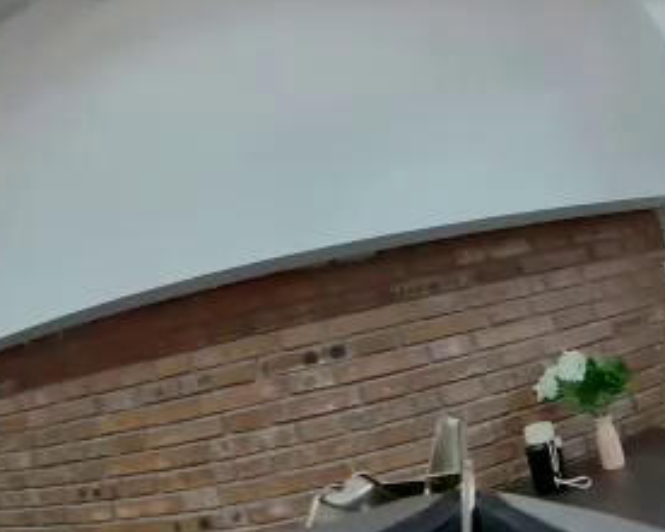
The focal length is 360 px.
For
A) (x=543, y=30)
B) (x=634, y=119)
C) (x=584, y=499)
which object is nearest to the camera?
(x=584, y=499)

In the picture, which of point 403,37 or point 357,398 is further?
point 403,37

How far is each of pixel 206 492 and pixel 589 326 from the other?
1.122m

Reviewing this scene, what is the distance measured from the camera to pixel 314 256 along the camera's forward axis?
2.910 ft

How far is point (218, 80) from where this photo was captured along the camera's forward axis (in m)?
1.065

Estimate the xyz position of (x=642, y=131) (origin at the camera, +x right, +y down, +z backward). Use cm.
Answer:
(88.4, -45.6, -80.5)

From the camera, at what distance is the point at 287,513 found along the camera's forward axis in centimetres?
81.5

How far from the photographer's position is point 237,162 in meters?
0.957

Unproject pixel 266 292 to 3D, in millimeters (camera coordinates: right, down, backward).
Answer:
(-174, 67, -993)

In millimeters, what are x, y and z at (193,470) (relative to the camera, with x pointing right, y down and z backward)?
(-389, 506, -893)

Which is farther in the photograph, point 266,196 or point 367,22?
point 367,22

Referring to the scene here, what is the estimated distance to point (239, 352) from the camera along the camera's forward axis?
37.76 inches

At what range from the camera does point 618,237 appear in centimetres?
85.9

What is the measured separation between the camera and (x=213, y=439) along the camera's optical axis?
0.907 metres

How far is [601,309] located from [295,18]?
51.01 inches

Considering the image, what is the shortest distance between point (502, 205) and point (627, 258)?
472 mm

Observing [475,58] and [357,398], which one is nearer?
[357,398]

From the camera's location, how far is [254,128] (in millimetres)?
982

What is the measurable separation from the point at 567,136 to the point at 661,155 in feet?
1.079

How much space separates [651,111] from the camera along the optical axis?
2.604 feet

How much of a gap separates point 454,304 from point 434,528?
865 mm

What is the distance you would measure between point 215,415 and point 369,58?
40.98 inches

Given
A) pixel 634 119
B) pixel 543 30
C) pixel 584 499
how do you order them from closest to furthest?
pixel 584 499 < pixel 634 119 < pixel 543 30
